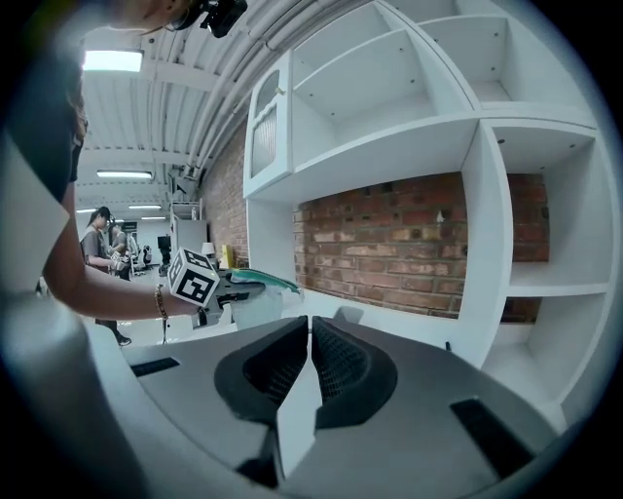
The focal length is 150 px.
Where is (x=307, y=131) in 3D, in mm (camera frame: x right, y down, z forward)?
(-18, -372, 406)

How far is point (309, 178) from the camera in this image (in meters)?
0.407

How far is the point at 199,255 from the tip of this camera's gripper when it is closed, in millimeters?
253

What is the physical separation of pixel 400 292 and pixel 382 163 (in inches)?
17.54

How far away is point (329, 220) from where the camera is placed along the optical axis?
0.671 metres

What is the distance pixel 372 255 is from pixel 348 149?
409mm

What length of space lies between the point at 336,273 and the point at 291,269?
0.742ft

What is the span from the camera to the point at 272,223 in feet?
2.124

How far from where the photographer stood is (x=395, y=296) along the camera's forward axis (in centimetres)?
49.7

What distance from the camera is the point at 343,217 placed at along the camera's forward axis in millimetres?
623

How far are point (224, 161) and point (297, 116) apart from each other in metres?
1.888

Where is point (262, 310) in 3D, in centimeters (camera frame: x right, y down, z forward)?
(-12.1, 15.7, 32.6)

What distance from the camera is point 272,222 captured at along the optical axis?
2.124ft

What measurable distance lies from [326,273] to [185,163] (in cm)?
321.8

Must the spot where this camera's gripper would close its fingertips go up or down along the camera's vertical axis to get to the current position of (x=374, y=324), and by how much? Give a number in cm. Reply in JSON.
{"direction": "down", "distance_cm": 22.1}

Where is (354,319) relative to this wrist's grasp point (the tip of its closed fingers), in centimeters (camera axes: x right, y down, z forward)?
(14.5, 18.9, 33.5)

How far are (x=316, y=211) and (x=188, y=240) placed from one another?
225.6cm

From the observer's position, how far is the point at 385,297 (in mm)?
522

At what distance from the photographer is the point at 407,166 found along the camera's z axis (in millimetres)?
307

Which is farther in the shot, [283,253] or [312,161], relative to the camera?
[283,253]

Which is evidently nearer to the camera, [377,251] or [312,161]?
[312,161]

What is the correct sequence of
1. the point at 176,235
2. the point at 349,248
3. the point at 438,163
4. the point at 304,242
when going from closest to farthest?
1. the point at 438,163
2. the point at 349,248
3. the point at 304,242
4. the point at 176,235

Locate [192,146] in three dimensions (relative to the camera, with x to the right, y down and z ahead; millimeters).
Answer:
(-1837, -1509, 1605)

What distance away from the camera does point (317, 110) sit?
44.1 centimetres

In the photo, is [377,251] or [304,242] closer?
[377,251]

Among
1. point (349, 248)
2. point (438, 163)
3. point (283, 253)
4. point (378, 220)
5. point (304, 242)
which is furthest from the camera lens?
point (304, 242)

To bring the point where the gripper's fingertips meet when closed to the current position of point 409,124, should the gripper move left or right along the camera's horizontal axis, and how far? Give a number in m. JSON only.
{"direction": "right", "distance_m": 0.167}
